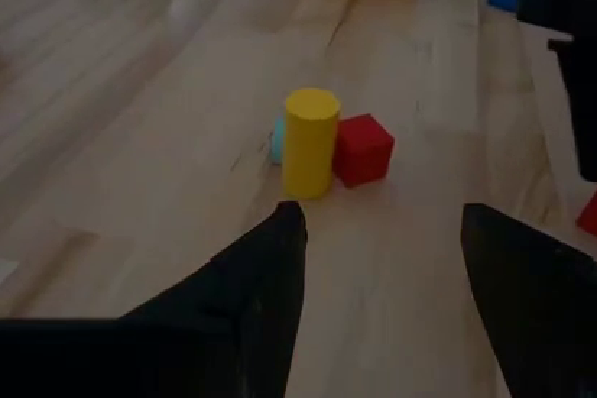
Input: How should I move, left or right, to get my gripper in line with the yellow cylinder at pixel (310, 142)?
Output: Left for the yellow cylinder at pixel (310, 142).
Input: How far ahead, along the approach direction, is the red cube at pixel (363, 149) from the gripper fingers, in inches?
Output: 6in more.
Input: Advance the TCP 3in along its approach direction: would it remain short of the yellow cylinder at pixel (310, 142)? Return a boolean.
Output: true
